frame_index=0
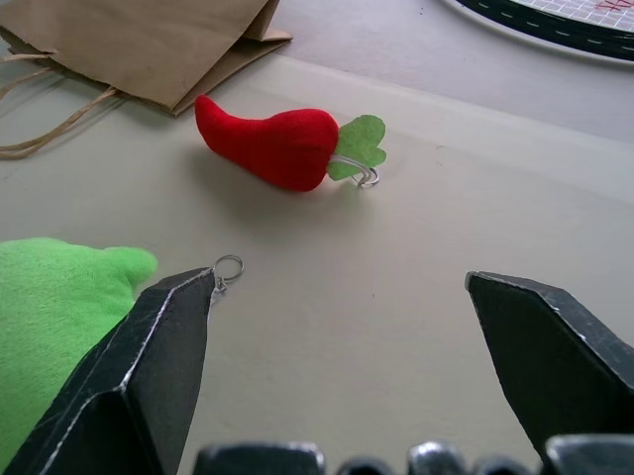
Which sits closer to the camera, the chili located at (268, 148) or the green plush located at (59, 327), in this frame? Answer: The green plush.
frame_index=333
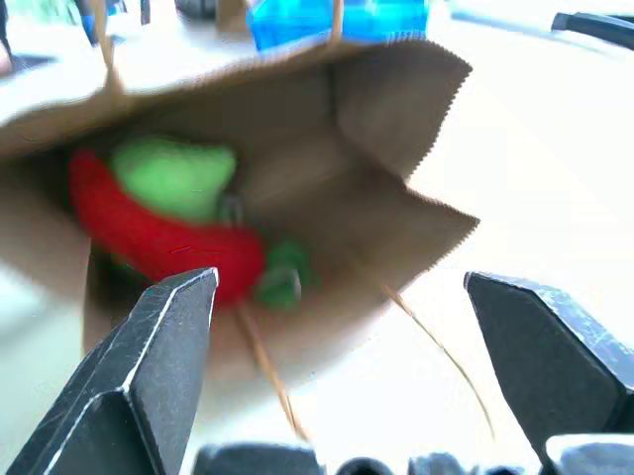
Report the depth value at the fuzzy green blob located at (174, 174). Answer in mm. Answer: 212 millimetres.
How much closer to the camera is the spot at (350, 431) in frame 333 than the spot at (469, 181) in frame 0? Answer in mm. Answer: 80 millimetres.
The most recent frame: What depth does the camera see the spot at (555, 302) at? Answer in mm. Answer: 73 millimetres.
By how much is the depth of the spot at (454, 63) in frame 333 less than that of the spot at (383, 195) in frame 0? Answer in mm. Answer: 39 millimetres.
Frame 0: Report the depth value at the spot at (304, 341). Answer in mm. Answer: 183 millimetres.
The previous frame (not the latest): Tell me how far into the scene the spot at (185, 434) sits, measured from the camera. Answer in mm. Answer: 74 millimetres.
